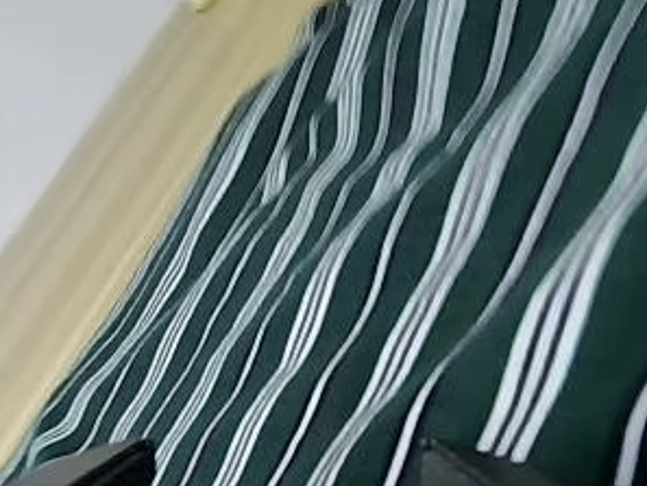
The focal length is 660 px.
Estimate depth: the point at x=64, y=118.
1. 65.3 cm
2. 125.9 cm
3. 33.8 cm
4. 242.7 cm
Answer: 1. 65.3 cm
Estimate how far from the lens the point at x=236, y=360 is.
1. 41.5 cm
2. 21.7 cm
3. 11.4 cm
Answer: 2. 21.7 cm
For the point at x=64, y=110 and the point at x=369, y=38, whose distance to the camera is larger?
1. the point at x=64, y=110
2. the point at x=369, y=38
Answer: 1. the point at x=64, y=110
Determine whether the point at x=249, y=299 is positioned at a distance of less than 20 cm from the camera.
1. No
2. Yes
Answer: 1. No
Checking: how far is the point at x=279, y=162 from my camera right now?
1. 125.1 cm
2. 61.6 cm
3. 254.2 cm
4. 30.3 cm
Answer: 4. 30.3 cm
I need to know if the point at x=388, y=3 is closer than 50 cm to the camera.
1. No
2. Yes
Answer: 2. Yes
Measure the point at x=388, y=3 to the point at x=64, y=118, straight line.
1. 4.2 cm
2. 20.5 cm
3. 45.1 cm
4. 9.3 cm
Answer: 3. 45.1 cm
